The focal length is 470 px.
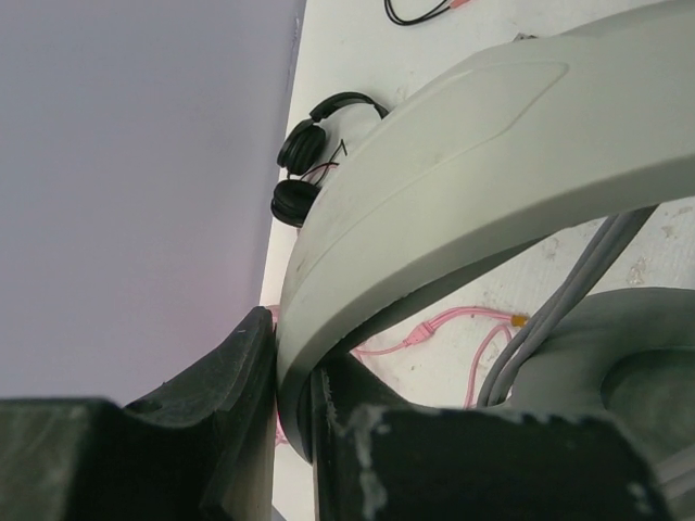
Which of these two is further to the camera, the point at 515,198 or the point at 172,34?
the point at 172,34

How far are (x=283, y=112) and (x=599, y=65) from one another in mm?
643

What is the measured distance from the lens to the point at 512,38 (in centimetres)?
43.2

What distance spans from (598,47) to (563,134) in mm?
18

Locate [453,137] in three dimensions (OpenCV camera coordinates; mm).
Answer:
(18, -22, 84)

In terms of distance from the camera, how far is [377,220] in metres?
0.088

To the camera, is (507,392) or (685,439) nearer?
(685,439)

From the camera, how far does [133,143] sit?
543mm

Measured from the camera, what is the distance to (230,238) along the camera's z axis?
0.673 metres

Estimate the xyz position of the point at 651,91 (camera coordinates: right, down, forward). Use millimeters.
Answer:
(43, -24, 70)

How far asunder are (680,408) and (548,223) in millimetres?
128

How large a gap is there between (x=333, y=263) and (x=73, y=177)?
525 mm

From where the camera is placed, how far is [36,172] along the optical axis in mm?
481

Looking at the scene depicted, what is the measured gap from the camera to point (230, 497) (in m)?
0.068

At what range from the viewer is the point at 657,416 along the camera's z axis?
0.160 metres

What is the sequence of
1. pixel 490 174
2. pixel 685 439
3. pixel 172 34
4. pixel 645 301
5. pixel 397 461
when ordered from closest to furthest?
pixel 397 461
pixel 490 174
pixel 685 439
pixel 645 301
pixel 172 34

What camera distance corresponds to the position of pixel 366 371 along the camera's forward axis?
0.094 m
